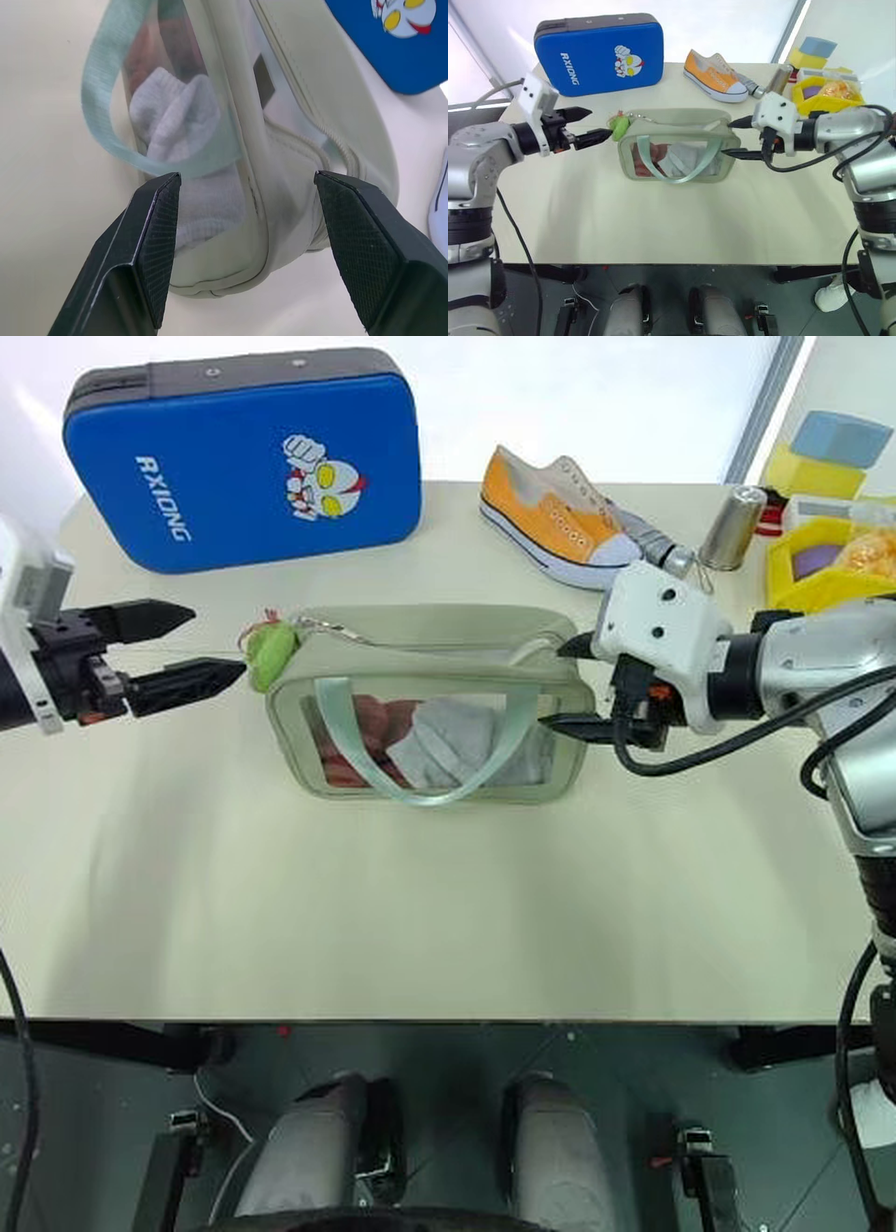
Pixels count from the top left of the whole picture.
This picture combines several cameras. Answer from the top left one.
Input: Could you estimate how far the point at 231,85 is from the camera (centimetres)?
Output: I'd say 10.0 cm.
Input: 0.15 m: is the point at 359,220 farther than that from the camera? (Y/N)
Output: N
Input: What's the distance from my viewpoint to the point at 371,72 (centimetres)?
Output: It's 45.3 cm away.
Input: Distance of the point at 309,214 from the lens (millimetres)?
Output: 108 mm from the camera.
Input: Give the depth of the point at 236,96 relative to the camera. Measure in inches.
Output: Maybe 3.9 in.
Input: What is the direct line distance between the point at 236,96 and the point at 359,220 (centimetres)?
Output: Around 5.7 cm.
